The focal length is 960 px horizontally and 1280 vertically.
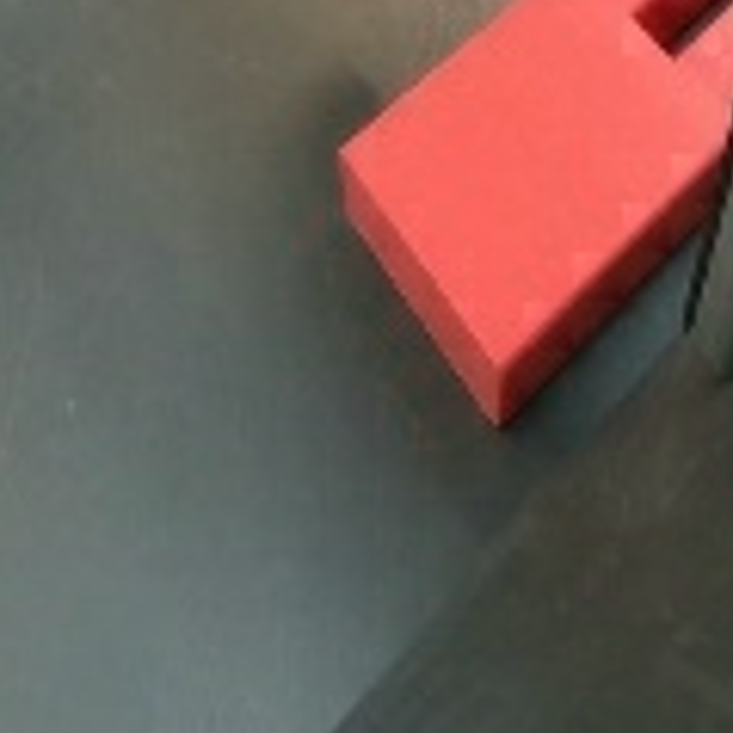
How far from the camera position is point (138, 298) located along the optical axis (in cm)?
16.5

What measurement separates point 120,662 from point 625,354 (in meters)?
0.083

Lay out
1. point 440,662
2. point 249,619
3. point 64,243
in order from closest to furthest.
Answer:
point 440,662, point 249,619, point 64,243

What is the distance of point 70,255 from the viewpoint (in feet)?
0.555

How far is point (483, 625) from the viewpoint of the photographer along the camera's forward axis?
0.399ft

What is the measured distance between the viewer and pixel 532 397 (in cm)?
14.5

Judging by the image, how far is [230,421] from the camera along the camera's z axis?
15.5 centimetres

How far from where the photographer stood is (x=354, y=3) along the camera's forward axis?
184mm

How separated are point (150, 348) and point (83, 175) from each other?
0.031m

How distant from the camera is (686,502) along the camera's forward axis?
4.40 inches

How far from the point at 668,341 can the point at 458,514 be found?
0.040 m

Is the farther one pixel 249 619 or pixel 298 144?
pixel 298 144

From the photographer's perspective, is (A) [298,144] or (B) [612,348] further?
(A) [298,144]

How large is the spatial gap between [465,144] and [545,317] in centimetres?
2.7

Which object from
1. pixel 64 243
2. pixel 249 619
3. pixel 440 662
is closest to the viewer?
pixel 440 662

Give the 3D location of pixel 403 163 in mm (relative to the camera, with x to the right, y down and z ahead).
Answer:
(6, -24, 151)

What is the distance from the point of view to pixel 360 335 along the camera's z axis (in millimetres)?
158

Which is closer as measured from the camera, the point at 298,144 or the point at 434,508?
the point at 434,508

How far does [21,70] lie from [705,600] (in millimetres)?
146

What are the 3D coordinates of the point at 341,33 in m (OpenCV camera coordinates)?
(-0.005, -0.048, 0.181)

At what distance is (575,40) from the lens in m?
0.156

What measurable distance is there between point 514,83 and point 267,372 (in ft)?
0.175

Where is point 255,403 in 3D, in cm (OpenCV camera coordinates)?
(-1.7, 0.4, 15.5)
